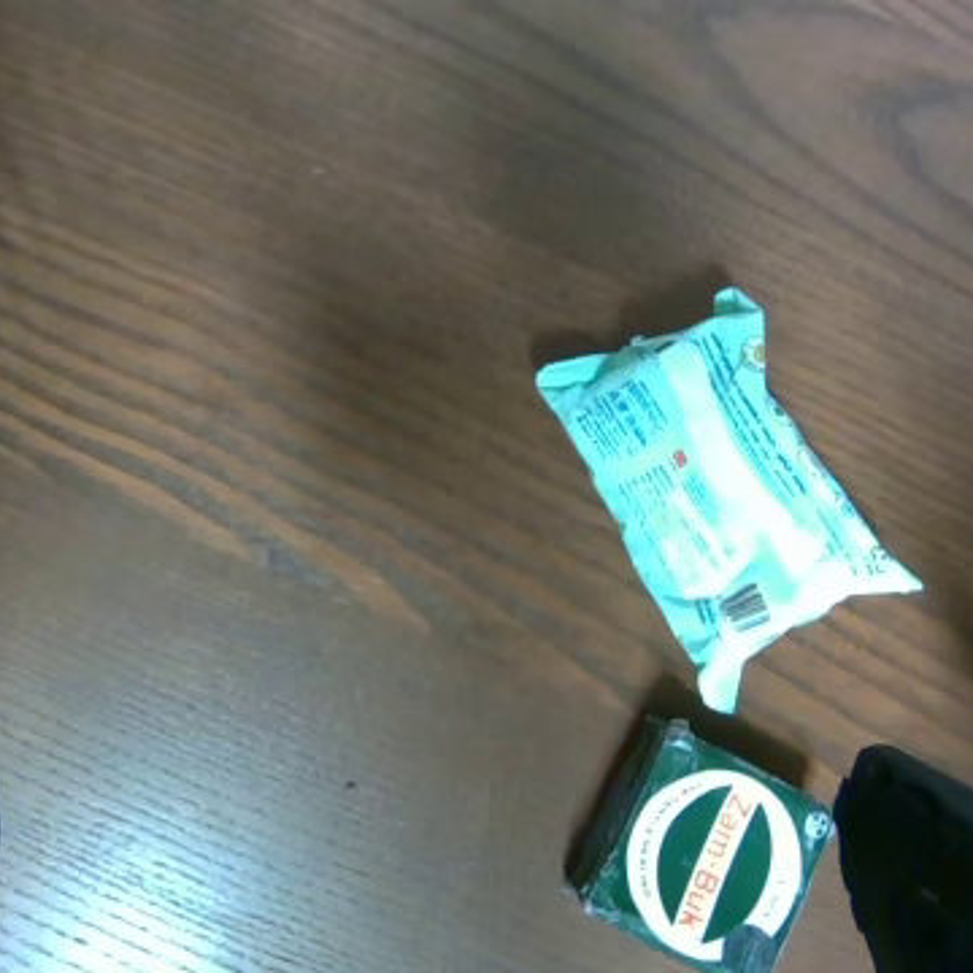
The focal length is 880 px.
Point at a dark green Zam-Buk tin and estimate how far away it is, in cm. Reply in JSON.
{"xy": [693, 860], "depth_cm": 26.7}
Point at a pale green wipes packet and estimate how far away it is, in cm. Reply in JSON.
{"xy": [755, 550], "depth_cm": 27.2}
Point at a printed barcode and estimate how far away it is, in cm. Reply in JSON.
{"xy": [741, 606], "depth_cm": 27.3}
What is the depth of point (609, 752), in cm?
29.4
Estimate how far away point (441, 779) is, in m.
0.29
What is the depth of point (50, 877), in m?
0.27
